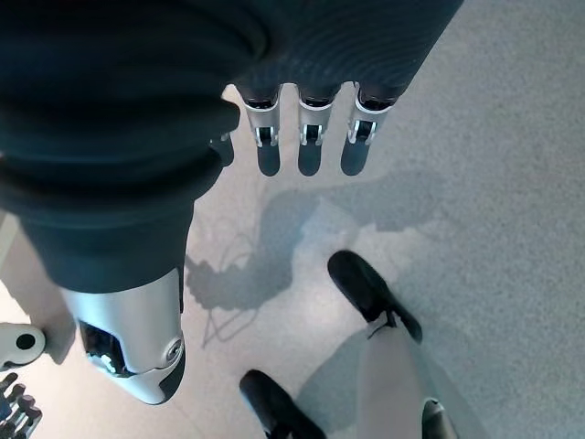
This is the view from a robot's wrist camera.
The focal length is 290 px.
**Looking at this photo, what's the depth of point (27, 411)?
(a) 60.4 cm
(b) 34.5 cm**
b

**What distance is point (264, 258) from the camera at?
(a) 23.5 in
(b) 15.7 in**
a

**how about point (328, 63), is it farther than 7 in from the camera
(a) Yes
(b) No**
b

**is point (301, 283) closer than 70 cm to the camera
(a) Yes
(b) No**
a

